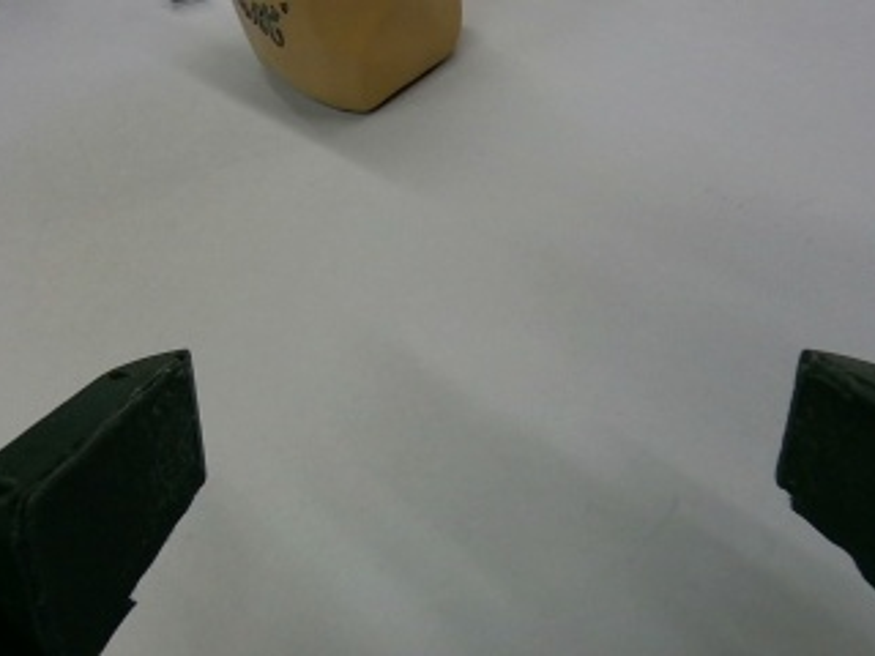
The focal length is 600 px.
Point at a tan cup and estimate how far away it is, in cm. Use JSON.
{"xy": [351, 47], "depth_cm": 18.3}
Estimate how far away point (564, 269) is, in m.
0.160
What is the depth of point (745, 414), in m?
0.132
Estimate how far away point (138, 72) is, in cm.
24.7
